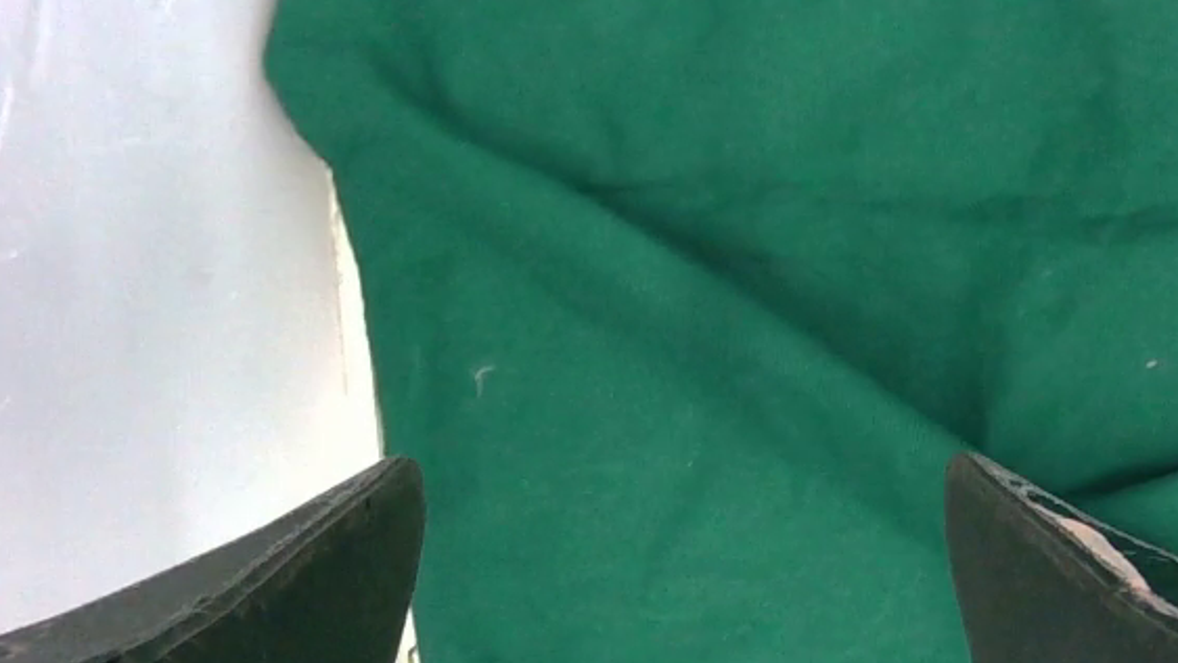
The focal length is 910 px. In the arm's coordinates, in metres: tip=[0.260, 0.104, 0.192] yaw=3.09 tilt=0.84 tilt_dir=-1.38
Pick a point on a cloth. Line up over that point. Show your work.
Cloth: pixel (875, 159)
Going straight down, the gripper lands at: (805, 380)
Gap right in the picture ≈ 0.022 m
Gap up in the picture ≈ 0.076 m
Picture right, in the arm's axes = (cos(yaw), sin(yaw)) = (cos(3.09), sin(3.09)) = (-0.999, 0.052)
Picture up, in the arm's axes = (-sin(yaw), cos(yaw)) = (-0.052, -0.999)
Move = gap right * picture right + gap up * picture up = 0.022 * (-0.999, 0.052) + 0.076 * (-0.052, -0.999) = (-0.026, -0.075) m
Target = tip + move = (0.260, 0.104) + (-0.026, -0.075) = (0.234, 0.029) m
Length of the move = sqrt((-0.026)^2 + (-0.075)^2) = 0.079 m
Lined up to begin with (within 0.02 m)? 0.079 >= 0.02, so no
